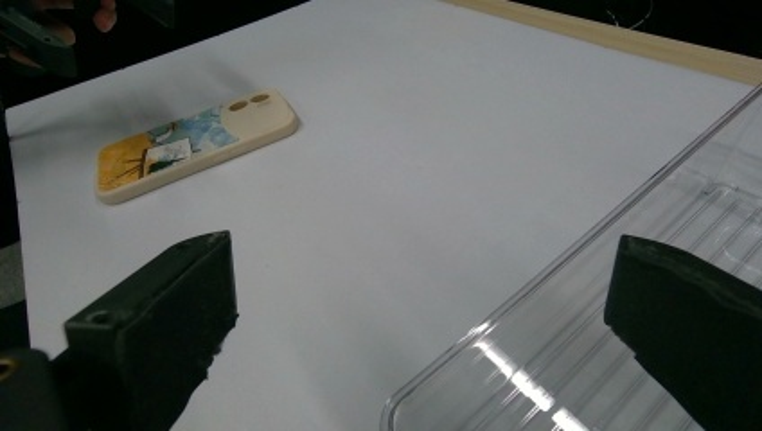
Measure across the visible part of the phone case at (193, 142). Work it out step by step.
Actual size ≈ 16.9 cm
Opposite edges: (97, 180), (288, 105)
Size in pixels = √((288 - 97)² + (180 - 105)²) = 205 px
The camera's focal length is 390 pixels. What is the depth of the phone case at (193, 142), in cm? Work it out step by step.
Depth = focal length × actual size / size in pixels = 390 × 16.9 / 205 = 32.2 cm
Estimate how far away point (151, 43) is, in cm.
56.1
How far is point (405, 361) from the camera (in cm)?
19.0
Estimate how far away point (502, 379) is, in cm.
17.7
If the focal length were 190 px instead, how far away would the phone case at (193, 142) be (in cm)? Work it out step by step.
Depth = focal length × actual size / size in pixels = 190 × 16.9 / 205 = 15.7 cm
